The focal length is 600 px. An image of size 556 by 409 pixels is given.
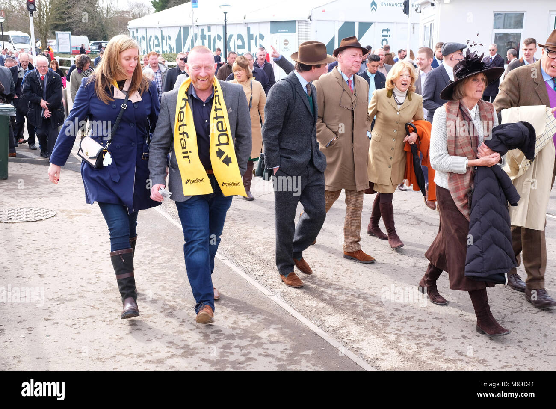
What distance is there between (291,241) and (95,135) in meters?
1.93

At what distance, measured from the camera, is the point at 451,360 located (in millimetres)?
3961

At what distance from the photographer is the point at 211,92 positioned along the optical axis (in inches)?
179

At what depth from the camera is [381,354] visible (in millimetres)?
4059

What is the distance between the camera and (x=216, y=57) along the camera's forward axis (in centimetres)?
1870

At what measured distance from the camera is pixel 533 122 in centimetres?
479

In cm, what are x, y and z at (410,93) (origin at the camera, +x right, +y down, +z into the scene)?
(142, -118, 639)

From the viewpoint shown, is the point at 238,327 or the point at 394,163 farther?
the point at 394,163

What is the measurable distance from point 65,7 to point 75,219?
153 ft

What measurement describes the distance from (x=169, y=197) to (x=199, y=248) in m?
0.45

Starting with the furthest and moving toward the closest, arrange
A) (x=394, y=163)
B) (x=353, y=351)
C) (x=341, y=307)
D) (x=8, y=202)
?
(x=8, y=202)
(x=394, y=163)
(x=341, y=307)
(x=353, y=351)

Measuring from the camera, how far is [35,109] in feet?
39.4

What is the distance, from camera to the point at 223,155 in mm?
4457

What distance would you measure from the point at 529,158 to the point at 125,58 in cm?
310

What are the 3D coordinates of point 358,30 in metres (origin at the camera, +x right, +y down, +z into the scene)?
(3.47, -7.50, 25.70)

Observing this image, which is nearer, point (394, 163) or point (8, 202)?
point (394, 163)

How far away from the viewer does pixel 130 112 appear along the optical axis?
4508 millimetres

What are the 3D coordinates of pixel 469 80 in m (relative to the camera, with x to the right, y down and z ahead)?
(1.41, -0.91, 4.40)

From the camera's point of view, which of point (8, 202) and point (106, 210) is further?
point (8, 202)

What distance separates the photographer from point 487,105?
179 inches

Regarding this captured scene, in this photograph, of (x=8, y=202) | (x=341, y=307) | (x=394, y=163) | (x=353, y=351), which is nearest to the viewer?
(x=353, y=351)

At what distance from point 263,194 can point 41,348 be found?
18.7 feet

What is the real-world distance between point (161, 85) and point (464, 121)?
991 centimetres
